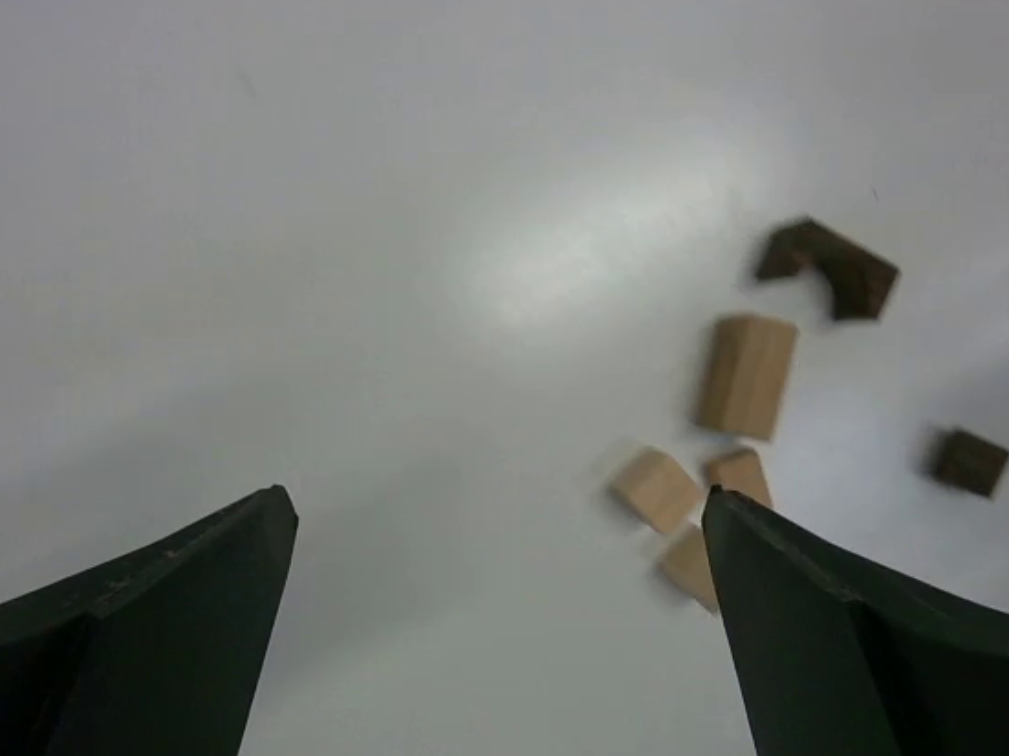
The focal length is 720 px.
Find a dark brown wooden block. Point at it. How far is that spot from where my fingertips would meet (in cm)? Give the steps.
Where the fingertips would meet: pixel (494, 506), depth ≈ 14.9 cm
Dark brown wooden block: pixel (859, 277), depth ≈ 36.2 cm
Forward = object depth - fingertip depth = 36.2 - 14.9 = 21.3 cm
Right of the fingertips ≈ 17.5 cm
Down from the fingertips ≈ -8.9 cm
Total distance = √(forward² + right² + down²) = √(21.3² + 17.5² + (-8.9)²) = 29.0 cm
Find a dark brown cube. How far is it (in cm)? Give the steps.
Position in the image: (969, 462)
Edges: (939, 450), (999, 477)
Size in pixels = √((999 - 939)² + (477 - 450)²) = 66 px
Real size ≈ 3.6 cm
Depth = focal length · real size / size in pixels = 720 · 3.6 / 66 = 39.3 cm
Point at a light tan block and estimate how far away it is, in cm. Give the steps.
Position in the image: (753, 343)
Edges: (735, 432), (760, 317)
Size in pixels = √((760 - 735)² + (432 - 317)²) = 118 px
Real size ≈ 5.7 cm
Depth = focal length · real size / size in pixels = 720 · 5.7 / 118 = 34.8 cm
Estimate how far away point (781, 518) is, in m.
0.122
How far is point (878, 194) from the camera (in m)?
0.384
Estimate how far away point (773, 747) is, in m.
0.109
